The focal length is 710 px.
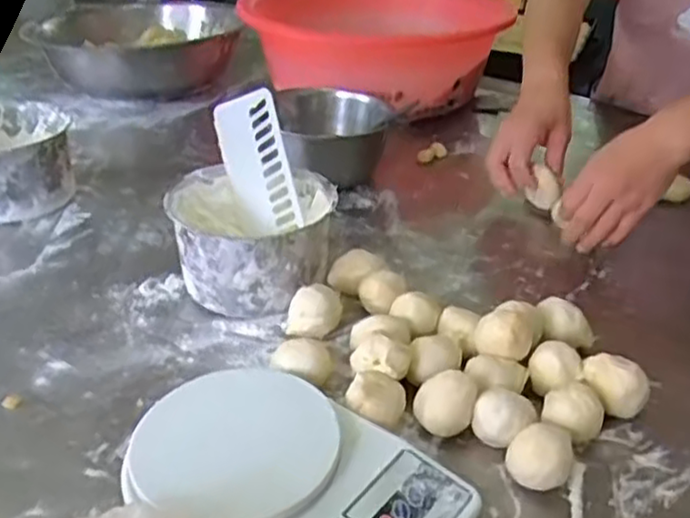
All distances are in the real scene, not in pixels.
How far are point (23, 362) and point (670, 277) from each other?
2.055 feet

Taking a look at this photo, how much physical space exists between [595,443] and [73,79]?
38.03 inches

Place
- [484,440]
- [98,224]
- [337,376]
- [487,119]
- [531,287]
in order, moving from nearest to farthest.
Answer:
[484,440]
[337,376]
[531,287]
[98,224]
[487,119]

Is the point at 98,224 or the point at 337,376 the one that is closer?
the point at 337,376

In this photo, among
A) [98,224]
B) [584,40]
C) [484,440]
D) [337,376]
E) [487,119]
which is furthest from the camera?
[584,40]

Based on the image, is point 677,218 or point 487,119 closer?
point 677,218

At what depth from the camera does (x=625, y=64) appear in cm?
105.6

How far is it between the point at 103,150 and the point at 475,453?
2.515 feet

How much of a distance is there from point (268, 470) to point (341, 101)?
2.000 feet

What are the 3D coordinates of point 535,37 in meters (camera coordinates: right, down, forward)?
(0.245, -0.285, 0.901)

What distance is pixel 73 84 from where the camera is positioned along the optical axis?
1132mm

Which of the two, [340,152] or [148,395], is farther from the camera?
[340,152]

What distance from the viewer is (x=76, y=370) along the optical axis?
1.919ft

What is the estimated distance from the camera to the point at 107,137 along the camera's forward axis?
1.048 metres

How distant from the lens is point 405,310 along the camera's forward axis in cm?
60.1

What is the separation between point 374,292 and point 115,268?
10.73 inches

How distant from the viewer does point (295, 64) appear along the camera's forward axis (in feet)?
3.581

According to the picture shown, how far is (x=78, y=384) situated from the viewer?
571mm

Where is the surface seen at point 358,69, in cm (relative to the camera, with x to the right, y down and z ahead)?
(2.0, -28.0, 104.0)

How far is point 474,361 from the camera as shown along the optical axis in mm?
545

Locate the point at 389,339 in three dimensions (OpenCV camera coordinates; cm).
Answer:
(3.4, 6.1, 53.7)

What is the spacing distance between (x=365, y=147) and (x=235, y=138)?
0.216m

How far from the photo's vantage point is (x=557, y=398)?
1.672 ft
